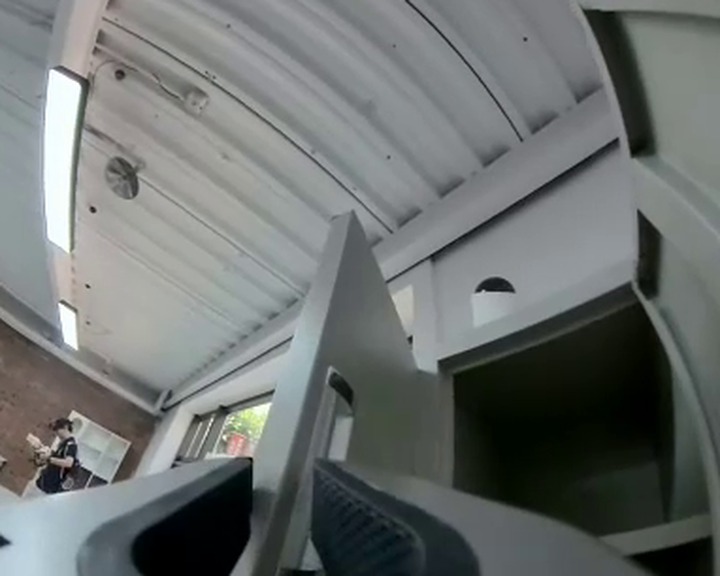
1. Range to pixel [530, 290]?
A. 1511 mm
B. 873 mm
B
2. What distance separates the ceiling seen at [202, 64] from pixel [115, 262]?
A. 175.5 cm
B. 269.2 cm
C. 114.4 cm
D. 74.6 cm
A
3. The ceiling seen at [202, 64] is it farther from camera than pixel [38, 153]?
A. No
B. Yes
A
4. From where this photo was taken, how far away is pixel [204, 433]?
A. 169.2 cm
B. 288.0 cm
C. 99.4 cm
B
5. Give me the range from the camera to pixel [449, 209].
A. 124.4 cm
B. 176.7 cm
A
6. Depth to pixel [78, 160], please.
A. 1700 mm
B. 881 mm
B
